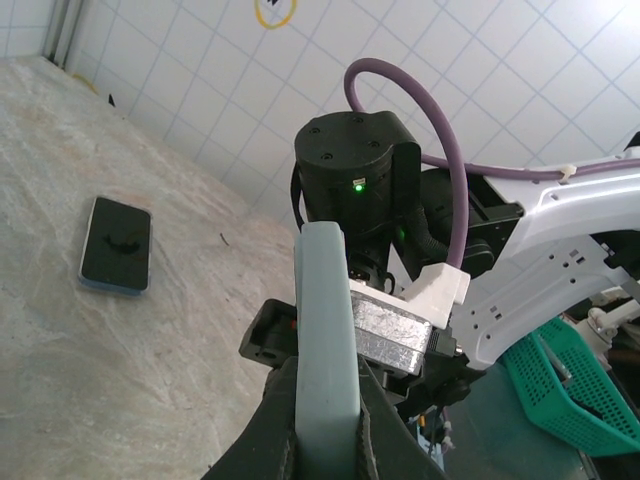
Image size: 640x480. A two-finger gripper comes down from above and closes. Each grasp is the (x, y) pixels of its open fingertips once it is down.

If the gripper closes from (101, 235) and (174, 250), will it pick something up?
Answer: No

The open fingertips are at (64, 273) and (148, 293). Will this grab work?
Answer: No

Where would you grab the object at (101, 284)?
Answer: [[77, 236], [155, 255]]

